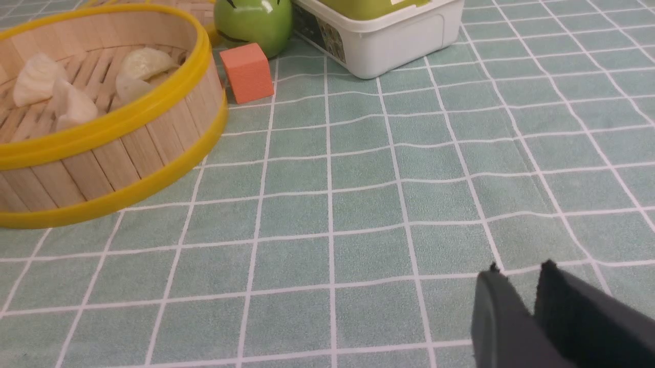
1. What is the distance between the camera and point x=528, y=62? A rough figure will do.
42 centimetres or so.
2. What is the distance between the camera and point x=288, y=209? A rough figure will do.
31 centimetres or so.
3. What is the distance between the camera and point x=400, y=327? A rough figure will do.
24 centimetres or so.
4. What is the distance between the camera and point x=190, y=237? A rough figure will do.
30 centimetres or so.
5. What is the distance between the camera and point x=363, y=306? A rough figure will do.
25 centimetres or so.
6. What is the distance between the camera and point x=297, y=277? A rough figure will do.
27 centimetres or so.
